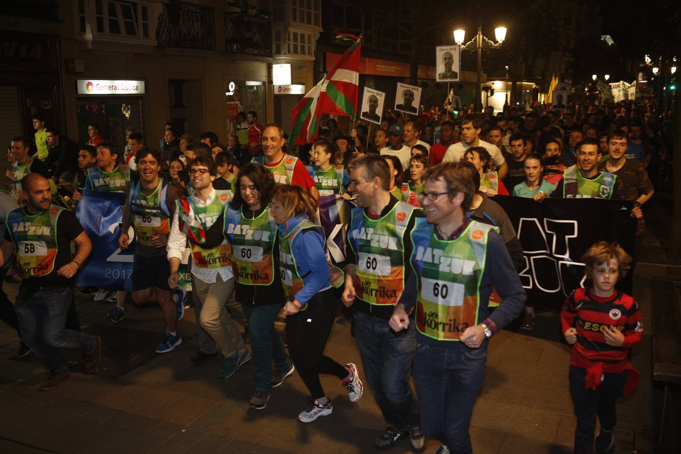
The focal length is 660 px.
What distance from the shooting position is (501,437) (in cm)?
495

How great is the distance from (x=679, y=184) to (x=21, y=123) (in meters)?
15.1

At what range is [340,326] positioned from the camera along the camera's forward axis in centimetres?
755

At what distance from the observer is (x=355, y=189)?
14.6 feet

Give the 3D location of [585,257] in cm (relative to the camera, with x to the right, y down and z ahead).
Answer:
(163, 20, 438)

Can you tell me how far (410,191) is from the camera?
7621mm

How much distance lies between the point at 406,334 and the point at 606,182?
390 centimetres

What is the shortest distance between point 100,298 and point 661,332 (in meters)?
6.71

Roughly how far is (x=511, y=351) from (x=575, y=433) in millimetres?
2150

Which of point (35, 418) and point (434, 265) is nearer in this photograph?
point (434, 265)

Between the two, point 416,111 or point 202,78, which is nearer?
point 416,111

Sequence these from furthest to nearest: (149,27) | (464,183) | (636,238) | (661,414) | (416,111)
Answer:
1. (149,27)
2. (416,111)
3. (636,238)
4. (661,414)
5. (464,183)

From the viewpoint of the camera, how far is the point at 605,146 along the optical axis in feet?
33.1

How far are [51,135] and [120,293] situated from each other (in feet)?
17.6

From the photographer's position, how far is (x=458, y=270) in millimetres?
3703

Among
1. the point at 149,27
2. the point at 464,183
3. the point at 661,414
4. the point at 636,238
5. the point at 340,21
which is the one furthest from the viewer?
the point at 340,21

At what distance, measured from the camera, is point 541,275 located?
6.97m

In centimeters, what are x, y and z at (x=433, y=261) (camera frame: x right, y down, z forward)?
(53, 20, 380)

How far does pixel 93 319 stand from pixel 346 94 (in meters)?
4.76

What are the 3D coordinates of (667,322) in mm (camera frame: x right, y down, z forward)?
(2507, 733, 5043)

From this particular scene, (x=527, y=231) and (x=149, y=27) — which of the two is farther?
(x=149, y=27)

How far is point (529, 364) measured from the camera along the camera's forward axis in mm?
6316

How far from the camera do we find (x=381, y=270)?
4496 mm
